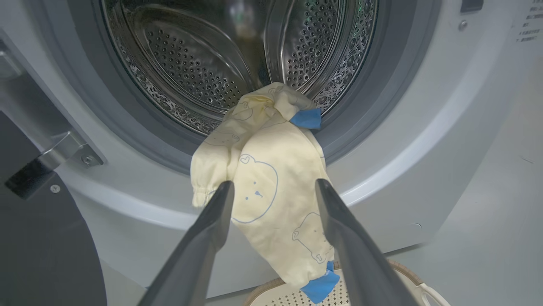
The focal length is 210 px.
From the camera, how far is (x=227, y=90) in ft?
1.758

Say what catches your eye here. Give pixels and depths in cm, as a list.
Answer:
- door [43,246]: 14.8 cm

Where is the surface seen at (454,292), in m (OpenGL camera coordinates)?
(0.389, -0.277, -0.418)

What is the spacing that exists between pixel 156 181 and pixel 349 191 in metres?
0.228

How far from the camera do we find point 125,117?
18.8cm

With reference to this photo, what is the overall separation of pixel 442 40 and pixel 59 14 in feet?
1.017

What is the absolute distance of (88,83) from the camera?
6.50 inches

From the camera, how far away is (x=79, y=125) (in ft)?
0.607

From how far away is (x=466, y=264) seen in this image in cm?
46.4

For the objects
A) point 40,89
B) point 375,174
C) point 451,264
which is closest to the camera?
point 40,89

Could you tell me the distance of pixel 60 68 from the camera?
15.5cm

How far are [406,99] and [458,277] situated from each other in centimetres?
48.4

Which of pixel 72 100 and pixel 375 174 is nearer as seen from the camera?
pixel 72 100

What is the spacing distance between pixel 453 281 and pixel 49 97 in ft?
2.362

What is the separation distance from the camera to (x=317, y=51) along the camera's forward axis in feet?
1.642

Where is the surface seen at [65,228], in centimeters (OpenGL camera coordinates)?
(-17.4, -5.6, -16.7)

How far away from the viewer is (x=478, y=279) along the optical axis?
0.439m

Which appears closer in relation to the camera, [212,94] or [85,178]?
[85,178]
